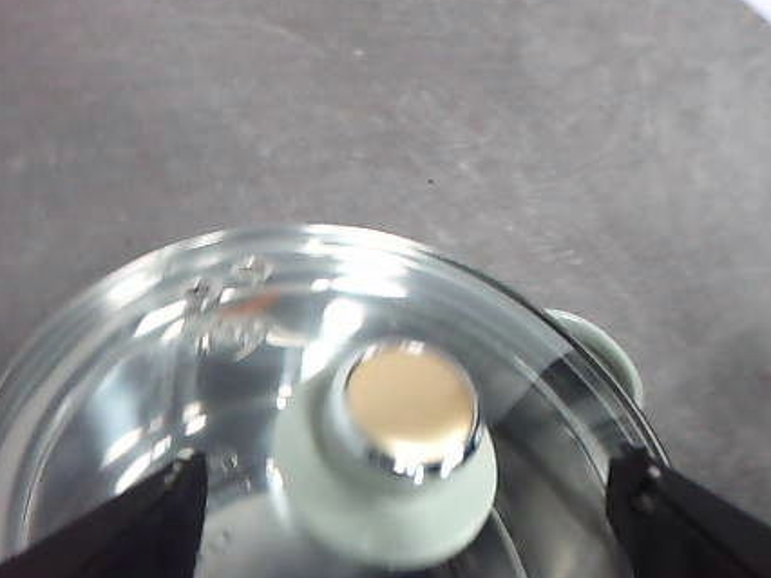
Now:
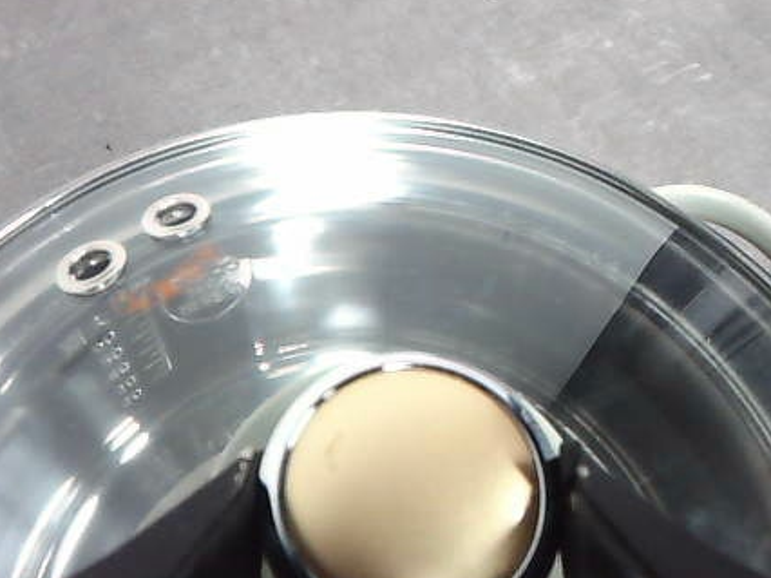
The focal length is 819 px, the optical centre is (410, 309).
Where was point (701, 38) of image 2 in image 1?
[577, 234]
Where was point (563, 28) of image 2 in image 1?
[480, 211]
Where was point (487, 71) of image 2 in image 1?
[422, 232]
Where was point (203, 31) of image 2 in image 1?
[210, 170]
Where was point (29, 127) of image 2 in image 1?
[68, 218]
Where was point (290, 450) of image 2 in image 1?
[357, 371]
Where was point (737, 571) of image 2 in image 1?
on the gripper
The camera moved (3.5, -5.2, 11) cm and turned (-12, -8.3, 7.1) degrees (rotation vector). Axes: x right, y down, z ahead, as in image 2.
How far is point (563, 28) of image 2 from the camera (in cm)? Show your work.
In image 1: (480, 211)
Lens distortion: small
With the camera's turn undone = (480, 211) rotated by (12, 8.3, -7.1) degrees = (584, 9)
Shift in x = 584 - 563 = 21 px
Pixels from centre = 584 - 410 = 174 px
Depth = (focal length * move right - pixels from centre * move ahead) / shift = (819 * 3.5 - 174 * 11) / 21 = (2866.5 - 1914) / 21 = 952.5 / 21 = 45.4 cm
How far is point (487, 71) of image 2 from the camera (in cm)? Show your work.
In image 1: (422, 232)
Lens distortion: small
With the camera's turn undone = (422, 232) rotated by (12, 8.3, -7.1) degrees = (524, 42)
Shift in x = 524 - 487 = 37 px
Pixels from centre = 524 - 410 = 114 px
Depth = (focal length * move right - pixels from centre * move ahead) / shift = (819 * 3.5 - 114 * 11) / 37 = (2866.5 - 1254) / 37 = 1612.5 / 37 = 43.6 cm
